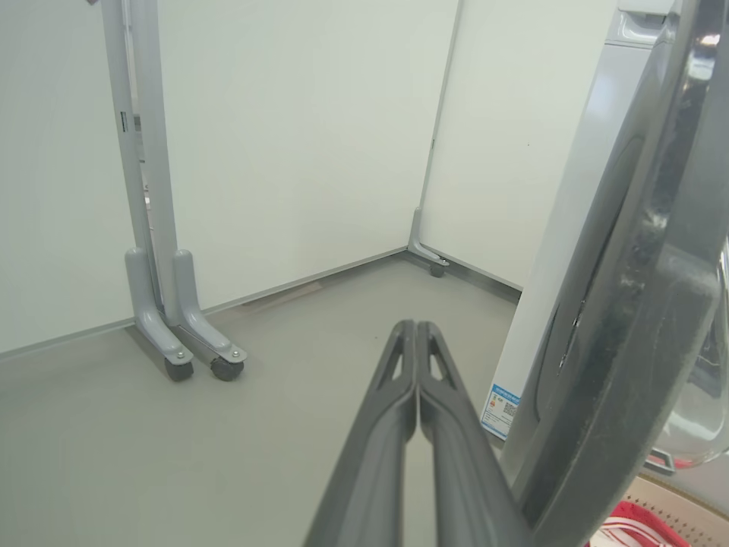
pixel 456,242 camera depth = 127.5 centimeters
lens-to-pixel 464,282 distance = 125.2 centimeters
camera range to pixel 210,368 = 69.6 centimeters
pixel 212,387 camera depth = 66.3 centimeters
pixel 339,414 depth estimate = 66.2 centimeters
